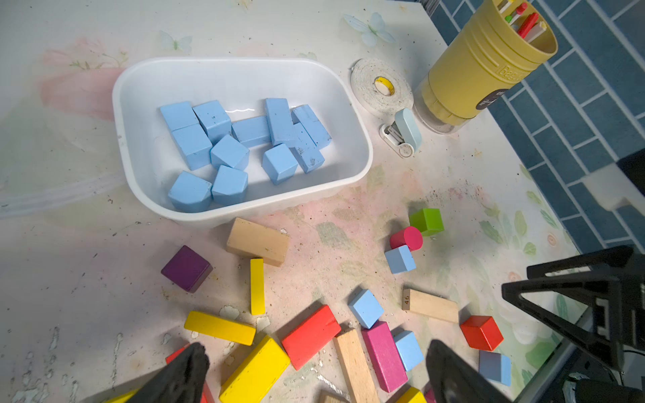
> Please work out how wide the sky-blue block at 213,118 is.
(A) 1.5 centimetres (B) 0.8 centimetres (C) 3.0 centimetres
C
> What gripper opening do I need for the purple cube at 186,270?
(A) 5.1 centimetres (B) 3.3 centimetres
B
> Estimate the real-world distance between the sky-blue block at 213,118 and the purple cube at 186,270.
(A) 15.7 centimetres (B) 47.2 centimetres (C) 27.2 centimetres
A
